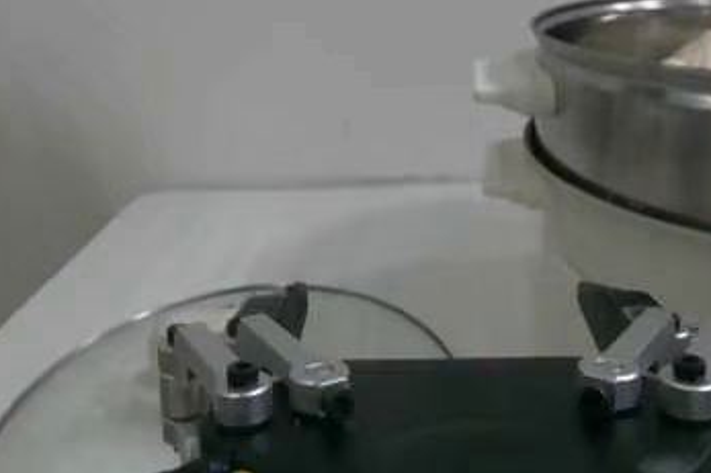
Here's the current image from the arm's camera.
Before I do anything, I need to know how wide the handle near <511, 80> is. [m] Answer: 0.043 metres
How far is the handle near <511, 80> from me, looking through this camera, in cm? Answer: 37.9 centimetres
